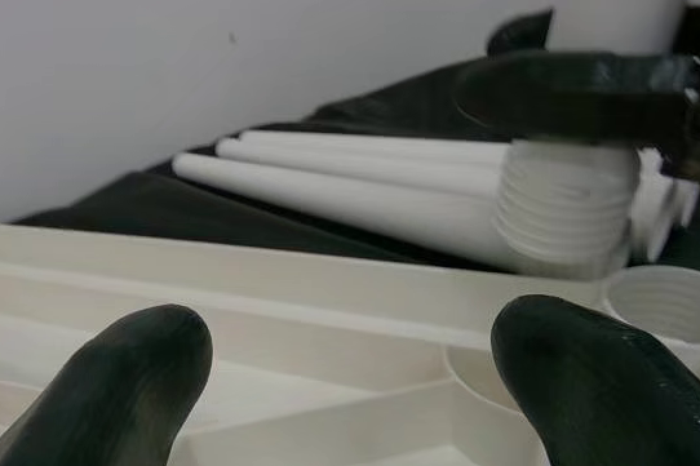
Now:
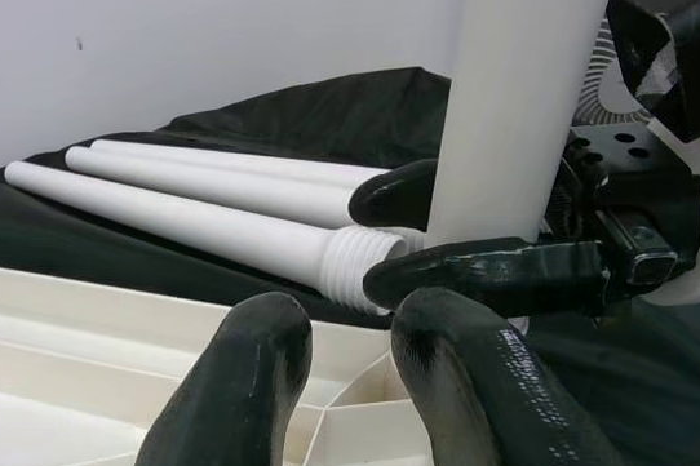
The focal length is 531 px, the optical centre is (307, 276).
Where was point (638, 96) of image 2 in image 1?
out of view
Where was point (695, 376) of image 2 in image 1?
out of view
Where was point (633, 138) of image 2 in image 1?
out of view
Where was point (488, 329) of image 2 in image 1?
on the gripper
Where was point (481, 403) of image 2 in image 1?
on the gripper
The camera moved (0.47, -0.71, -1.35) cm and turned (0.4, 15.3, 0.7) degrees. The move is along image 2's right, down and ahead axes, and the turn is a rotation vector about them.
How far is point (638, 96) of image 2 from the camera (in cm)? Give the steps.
In image 1: out of view, so can't triangulate
Depth by eye ~ 16.2 cm
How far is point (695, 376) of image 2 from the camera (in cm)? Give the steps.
In image 1: out of view, so can't triangulate
Depth by eye ~ 24.8 cm
